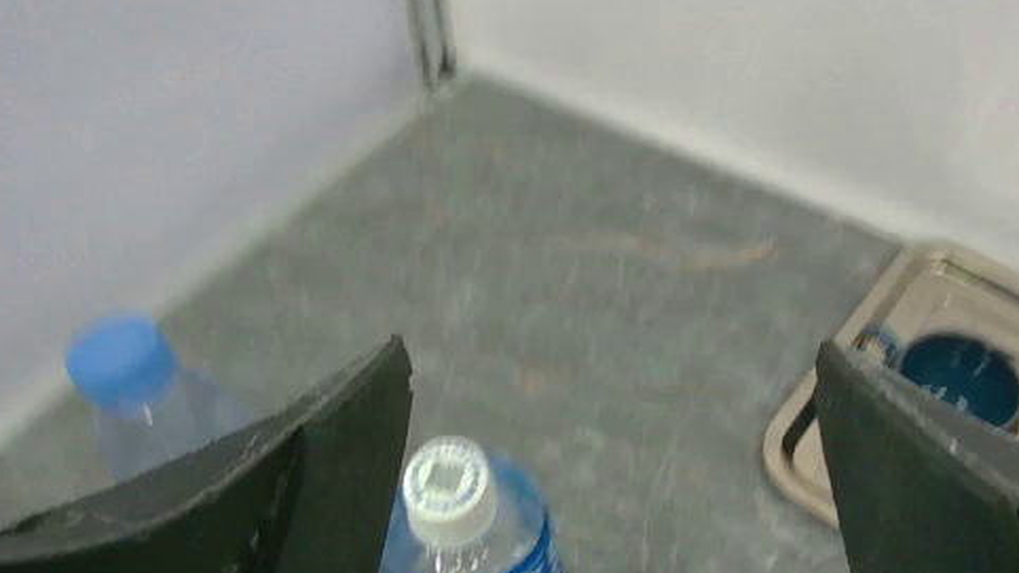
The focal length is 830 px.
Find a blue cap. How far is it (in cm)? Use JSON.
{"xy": [121, 360], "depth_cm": 29.4}
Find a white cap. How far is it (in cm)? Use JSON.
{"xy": [449, 491], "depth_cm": 27.4}
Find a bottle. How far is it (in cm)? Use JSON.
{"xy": [468, 557], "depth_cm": 28.6}
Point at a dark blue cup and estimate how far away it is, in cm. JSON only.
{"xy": [956, 366], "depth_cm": 50.5}
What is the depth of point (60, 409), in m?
0.534
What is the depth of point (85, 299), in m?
0.610
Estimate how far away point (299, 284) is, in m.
0.611
